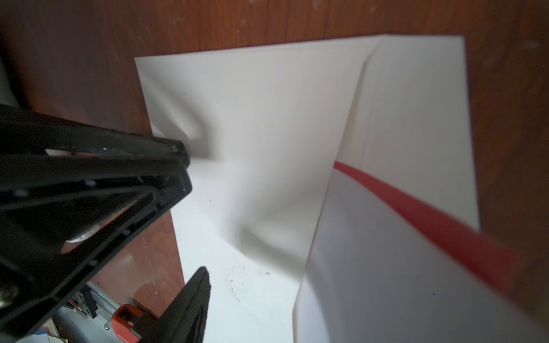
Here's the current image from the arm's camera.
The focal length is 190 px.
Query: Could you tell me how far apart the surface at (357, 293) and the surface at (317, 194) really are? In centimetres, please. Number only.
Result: 4.1
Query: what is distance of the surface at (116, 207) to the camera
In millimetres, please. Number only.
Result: 101
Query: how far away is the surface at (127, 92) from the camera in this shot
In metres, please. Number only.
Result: 0.109
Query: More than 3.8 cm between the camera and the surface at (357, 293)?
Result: Yes.
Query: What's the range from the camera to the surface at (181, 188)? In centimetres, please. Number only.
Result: 8.6
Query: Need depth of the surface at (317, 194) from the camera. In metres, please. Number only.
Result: 0.081
